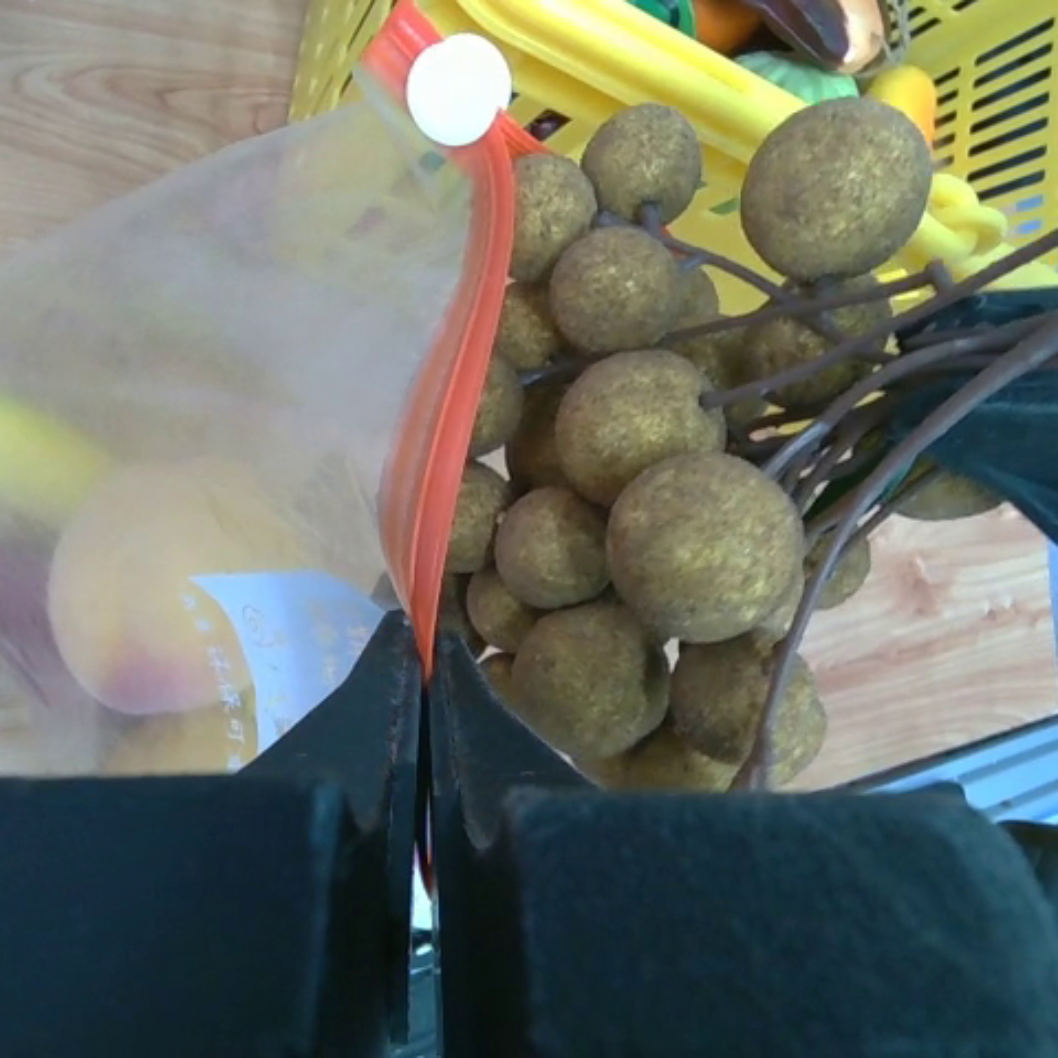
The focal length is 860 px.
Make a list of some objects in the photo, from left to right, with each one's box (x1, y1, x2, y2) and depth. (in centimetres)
- brown longan fruit bunch: [494, 487, 608, 611], 15.4 cm
- brown longan fruit bunch: [494, 282, 560, 370], 16.2 cm
- brown longan fruit bunch: [509, 602, 668, 760], 15.1 cm
- brown longan fruit bunch: [509, 154, 597, 282], 15.3 cm
- brown longan fruit bunch: [549, 227, 683, 355], 14.5 cm
- brown longan fruit bunch: [555, 350, 725, 507], 13.6 cm
- brown longan fruit bunch: [582, 104, 703, 225], 15.2 cm
- brown longan fruit bunch: [608, 452, 805, 644], 11.8 cm
- brown longan fruit bunch: [741, 97, 932, 282], 12.5 cm

